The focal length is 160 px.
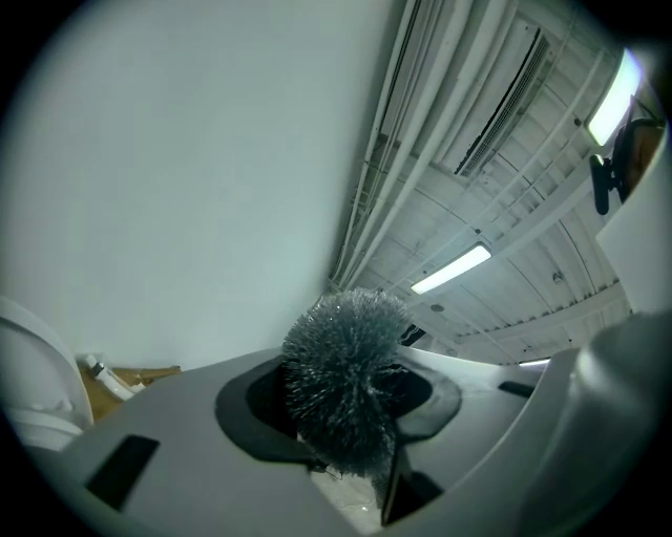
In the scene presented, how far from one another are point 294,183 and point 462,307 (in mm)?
2918

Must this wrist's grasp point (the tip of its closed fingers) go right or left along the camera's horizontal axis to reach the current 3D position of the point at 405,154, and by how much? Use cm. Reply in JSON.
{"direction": "right", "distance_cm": 49.1}

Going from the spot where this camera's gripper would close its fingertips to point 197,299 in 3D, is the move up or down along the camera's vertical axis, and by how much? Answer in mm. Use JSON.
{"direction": "down", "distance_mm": 82}

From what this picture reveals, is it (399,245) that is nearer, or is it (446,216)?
(446,216)

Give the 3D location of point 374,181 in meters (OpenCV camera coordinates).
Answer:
(0.354, -0.791, 1.336)

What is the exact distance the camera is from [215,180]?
0.372 metres

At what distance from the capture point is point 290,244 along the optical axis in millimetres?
1075

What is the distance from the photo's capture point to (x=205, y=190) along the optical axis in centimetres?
35.9

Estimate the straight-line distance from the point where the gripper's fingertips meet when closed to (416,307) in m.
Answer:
3.245

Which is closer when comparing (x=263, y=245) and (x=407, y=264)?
(x=263, y=245)

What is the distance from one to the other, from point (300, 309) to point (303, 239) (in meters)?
1.765

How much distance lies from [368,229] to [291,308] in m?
1.410

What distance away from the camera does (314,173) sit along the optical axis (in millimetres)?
824

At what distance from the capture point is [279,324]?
6.382 ft

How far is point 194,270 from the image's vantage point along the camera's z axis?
1.536ft

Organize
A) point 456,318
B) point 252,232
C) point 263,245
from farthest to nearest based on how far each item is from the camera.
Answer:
point 456,318 → point 263,245 → point 252,232

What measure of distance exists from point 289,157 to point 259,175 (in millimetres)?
167

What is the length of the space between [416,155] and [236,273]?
1.614 m

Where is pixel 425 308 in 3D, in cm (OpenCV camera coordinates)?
(171.0, 78.9, 273.4)

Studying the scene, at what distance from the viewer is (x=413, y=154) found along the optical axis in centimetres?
113.3

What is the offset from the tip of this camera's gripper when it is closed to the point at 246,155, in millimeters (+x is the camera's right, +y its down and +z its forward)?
(-297, -416, 299)

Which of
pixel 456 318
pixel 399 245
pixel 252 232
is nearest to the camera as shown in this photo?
pixel 252 232

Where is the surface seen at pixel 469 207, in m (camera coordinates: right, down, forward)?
(1.270, -0.575, 1.186)

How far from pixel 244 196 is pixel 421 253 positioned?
204.9 centimetres

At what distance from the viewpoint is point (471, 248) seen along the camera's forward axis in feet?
3.822

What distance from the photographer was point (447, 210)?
1.347 metres
